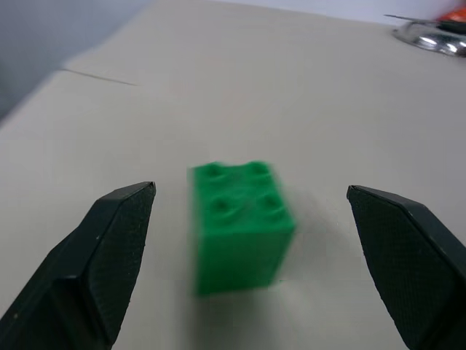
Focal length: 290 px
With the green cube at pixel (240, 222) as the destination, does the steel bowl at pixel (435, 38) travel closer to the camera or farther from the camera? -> closer
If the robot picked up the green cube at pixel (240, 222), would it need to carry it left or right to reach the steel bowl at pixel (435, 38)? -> right
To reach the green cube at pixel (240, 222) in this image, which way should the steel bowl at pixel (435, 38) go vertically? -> down
